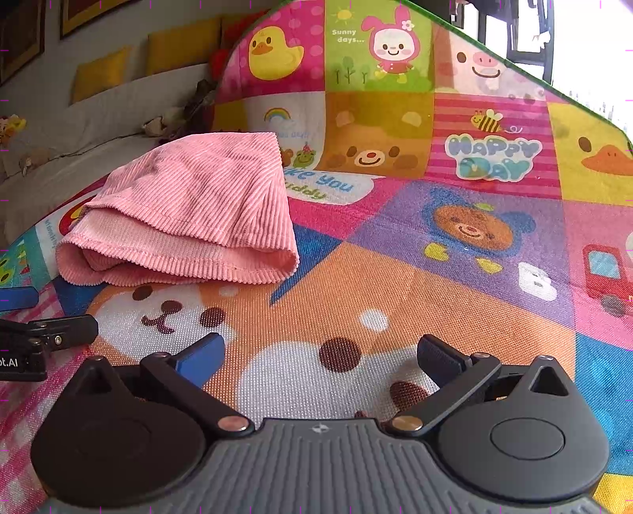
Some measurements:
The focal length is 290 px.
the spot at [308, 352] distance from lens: 6.2 inches.
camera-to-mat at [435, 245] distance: 9.3 inches.
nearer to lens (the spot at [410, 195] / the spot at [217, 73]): The spot at [410, 195].
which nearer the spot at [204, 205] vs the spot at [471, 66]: The spot at [204, 205].
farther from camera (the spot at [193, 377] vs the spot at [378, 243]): The spot at [378, 243].
